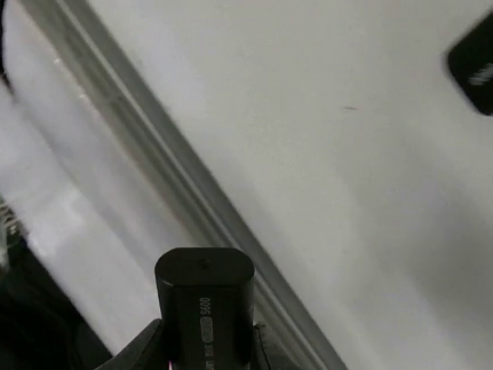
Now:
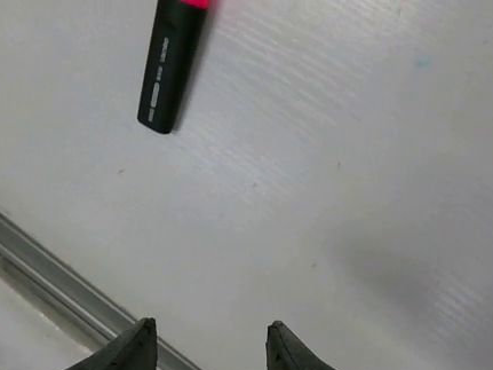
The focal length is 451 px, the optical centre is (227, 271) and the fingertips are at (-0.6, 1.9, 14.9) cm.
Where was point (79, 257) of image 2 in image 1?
[225, 161]
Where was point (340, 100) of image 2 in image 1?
out of view
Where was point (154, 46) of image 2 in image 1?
out of view
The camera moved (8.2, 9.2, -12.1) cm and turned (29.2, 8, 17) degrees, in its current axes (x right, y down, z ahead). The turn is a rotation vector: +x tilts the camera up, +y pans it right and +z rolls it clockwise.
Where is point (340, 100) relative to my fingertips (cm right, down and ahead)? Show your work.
In image 1: out of view, so can't triangulate
Depth by eye ~ 22.6 cm
Right of the camera = (x - centre x) * depth / focal length = (340 - 227) * 22.6 / 451 = 5.7 cm
Down from the camera = (y - centre y) * depth / focal length = (100 - 271) * 22.6 / 451 = -8.6 cm
Offset = (right, down, depth) - fingertips = (5.7, -8.6, 22.6) - (-0.6, 1.9, 14.9) = (6.3, -10.5, 7.7) cm
Between the fingers? no
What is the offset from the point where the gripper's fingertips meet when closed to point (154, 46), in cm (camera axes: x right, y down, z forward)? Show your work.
In image 1: out of view, so can't triangulate
Depth by eye ~ 24.5 cm
Right of the camera ~ -4.0 cm
Down from the camera ~ -12.4 cm
Offset = (right, down, depth) - fingertips = (-4.0, -12.4, 24.5) - (-0.6, 1.9, 14.9) = (-3.4, -14.3, 9.6) cm
Between the fingers? no
